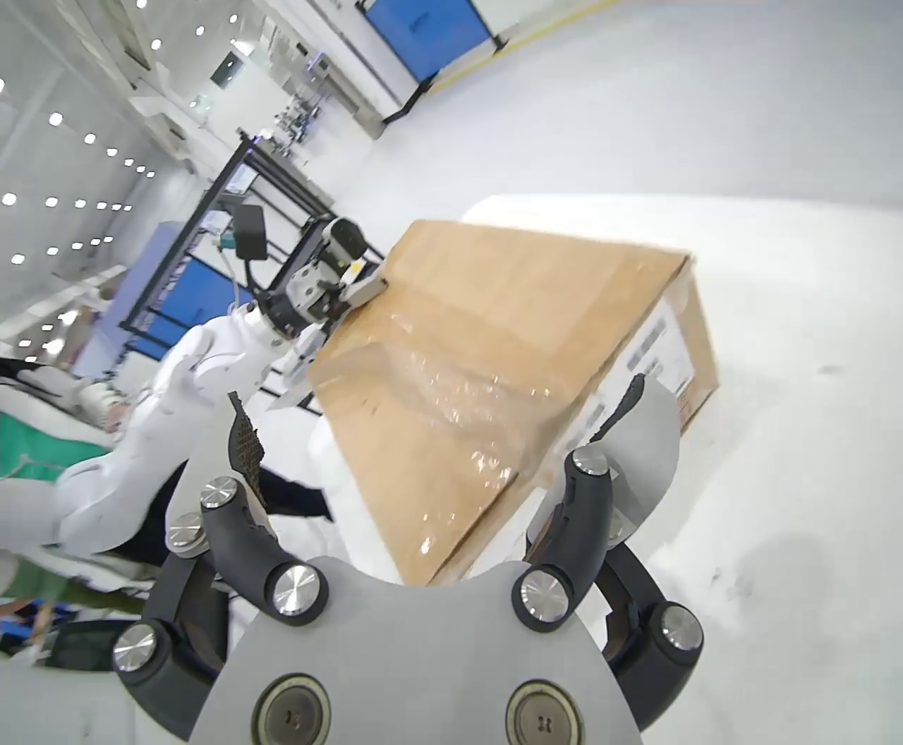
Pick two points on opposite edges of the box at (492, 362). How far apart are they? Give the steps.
Real size ≈ 27.6 cm
Edges: (347, 461), (661, 249)
Size in pixels = √((661 − 347)² + (461 − 249)²) = 379 px
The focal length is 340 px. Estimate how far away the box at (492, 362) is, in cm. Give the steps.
Distance from the camera = focal length × real size / size in pixels = 340 × 27.6 / 379 = 24.8 cm
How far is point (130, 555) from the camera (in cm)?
75.9
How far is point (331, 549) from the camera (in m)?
1.46
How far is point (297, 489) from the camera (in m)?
1.11
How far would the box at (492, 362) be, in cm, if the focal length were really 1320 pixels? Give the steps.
Distance from the camera = focal length × real size / size in pixels = 1320 × 27.6 / 379 = 96.1 cm
